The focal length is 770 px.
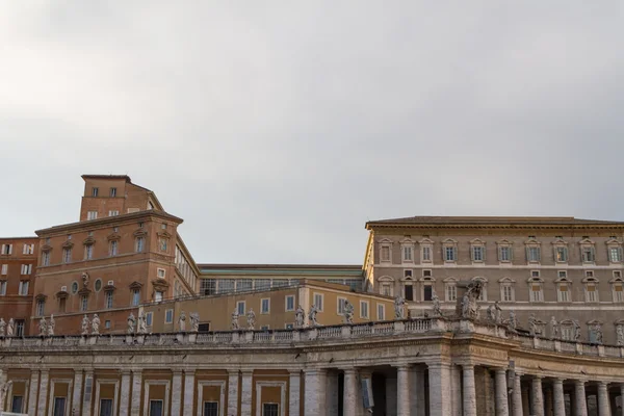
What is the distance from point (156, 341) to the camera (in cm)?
5478

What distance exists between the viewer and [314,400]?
47781mm

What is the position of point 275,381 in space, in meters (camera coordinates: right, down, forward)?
(-2.39, 11.20, 50.09)

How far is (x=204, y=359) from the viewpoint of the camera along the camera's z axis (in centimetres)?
5234

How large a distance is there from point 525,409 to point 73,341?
1335 inches

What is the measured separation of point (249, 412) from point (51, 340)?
1872cm

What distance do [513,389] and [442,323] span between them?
22.9 ft

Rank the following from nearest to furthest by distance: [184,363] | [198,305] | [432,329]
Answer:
1. [432,329]
2. [184,363]
3. [198,305]

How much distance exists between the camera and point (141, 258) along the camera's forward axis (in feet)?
255

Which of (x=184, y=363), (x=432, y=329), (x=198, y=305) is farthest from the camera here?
(x=198, y=305)

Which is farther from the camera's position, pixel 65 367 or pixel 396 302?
pixel 65 367

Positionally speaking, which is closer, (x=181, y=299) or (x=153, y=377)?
(x=153, y=377)

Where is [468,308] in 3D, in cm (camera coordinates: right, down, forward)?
(903, 579, 4466)

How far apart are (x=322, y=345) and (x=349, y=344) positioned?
2120mm

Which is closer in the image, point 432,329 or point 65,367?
point 432,329

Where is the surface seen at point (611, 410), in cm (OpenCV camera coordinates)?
(2440, 1651, 6319)

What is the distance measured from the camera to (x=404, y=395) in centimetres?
4375

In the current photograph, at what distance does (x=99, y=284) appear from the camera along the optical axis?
261 ft

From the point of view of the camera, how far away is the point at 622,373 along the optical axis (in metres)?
56.8

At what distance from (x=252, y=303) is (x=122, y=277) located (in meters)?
19.3

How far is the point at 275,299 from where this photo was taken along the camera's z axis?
64250 mm

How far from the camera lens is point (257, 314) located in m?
64.8

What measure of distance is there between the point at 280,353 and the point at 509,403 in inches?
581
